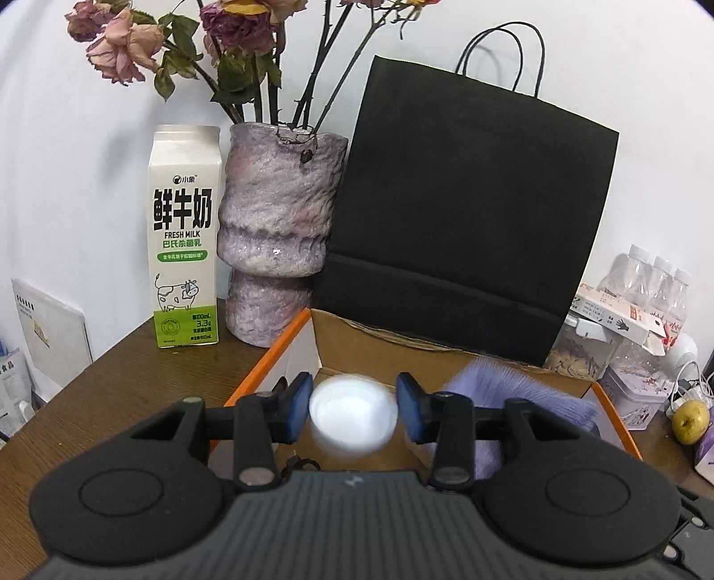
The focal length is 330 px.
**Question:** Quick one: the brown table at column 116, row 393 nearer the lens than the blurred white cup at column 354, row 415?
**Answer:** no

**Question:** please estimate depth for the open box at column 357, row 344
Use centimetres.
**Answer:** about 32.9 cm

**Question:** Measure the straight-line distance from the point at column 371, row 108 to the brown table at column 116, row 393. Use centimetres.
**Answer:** about 35.6 cm

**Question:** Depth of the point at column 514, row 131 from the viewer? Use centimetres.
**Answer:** about 24.9 cm

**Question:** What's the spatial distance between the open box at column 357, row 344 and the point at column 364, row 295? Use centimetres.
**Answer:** about 4.9 cm

